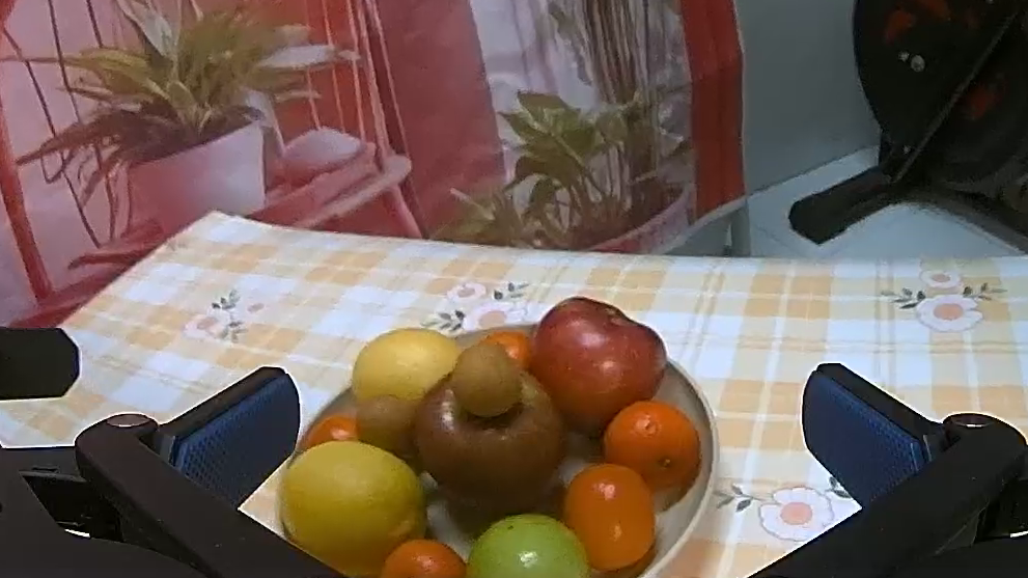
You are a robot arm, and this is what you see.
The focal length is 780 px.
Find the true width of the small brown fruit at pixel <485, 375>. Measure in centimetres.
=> 2.6 cm.
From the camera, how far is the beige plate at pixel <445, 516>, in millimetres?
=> 319 mm.
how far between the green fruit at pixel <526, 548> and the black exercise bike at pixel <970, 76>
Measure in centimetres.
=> 118.4 cm.
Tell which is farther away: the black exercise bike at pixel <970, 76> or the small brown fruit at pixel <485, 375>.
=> The black exercise bike.
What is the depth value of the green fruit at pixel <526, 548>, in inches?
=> 9.8 in.
